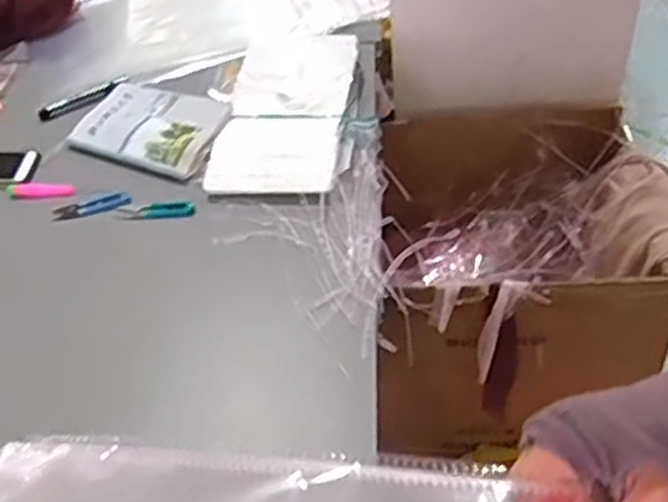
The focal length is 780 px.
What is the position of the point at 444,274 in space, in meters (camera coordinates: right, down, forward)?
(0.174, 0.038, 1.244)

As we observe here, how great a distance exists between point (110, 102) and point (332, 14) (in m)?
0.372

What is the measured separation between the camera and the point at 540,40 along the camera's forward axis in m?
1.109

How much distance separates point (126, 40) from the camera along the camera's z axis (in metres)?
1.297

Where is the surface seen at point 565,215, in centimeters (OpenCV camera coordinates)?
(34.3, -5.3, 118.3)

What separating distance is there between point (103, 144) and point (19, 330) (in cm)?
30.0

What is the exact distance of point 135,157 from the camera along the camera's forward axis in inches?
41.43

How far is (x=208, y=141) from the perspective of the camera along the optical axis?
1.063m

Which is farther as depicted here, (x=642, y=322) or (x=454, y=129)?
(x=454, y=129)

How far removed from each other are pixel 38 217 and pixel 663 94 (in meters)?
1.638

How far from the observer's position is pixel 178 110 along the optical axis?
109.8cm

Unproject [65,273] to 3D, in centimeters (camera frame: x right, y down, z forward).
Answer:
(-33.1, 2.8, 95.2)

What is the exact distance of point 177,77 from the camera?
1184mm

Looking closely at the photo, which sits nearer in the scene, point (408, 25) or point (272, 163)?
point (272, 163)

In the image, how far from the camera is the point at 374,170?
1029 mm

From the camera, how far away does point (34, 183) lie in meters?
1.047

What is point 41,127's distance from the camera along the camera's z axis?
1.116 meters

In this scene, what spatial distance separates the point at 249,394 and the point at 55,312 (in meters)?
0.266

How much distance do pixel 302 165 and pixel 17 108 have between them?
45.8 centimetres

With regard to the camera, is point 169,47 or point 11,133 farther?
point 169,47

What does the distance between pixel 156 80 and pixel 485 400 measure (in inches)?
26.66

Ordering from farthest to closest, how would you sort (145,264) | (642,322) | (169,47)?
(169,47) → (642,322) → (145,264)

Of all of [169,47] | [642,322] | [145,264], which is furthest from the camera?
[169,47]
